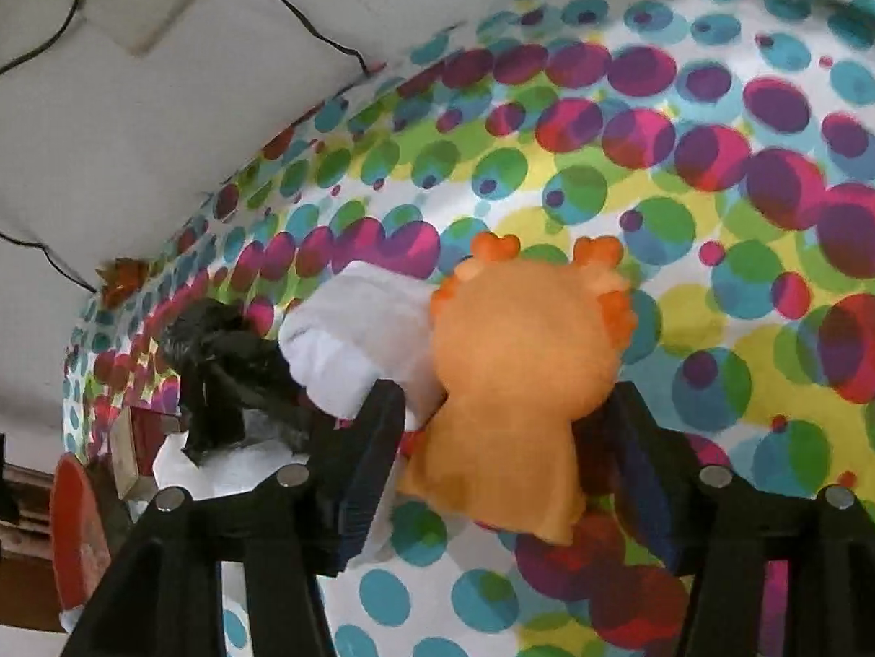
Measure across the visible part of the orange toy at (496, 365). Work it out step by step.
True size ≈ 4.7 cm
Endpoints: (433, 348), (606, 397)
Size in pixels = √((606 - 433)² + (397 - 348)²) = 180 px
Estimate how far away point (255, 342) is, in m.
0.163
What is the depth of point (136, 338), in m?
0.277
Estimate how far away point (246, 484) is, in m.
0.119
